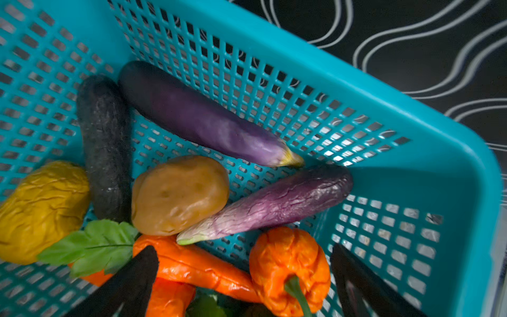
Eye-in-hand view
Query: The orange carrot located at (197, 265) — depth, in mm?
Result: Approximately 163 millimeters
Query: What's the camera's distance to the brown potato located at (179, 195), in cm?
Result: Approximately 14.3 centimeters
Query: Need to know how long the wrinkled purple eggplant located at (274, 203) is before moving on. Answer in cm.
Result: Approximately 17.0 centimeters
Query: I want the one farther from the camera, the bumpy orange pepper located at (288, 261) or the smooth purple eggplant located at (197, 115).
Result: The smooth purple eggplant
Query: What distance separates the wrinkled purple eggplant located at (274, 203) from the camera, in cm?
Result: Approximately 16.5 centimeters
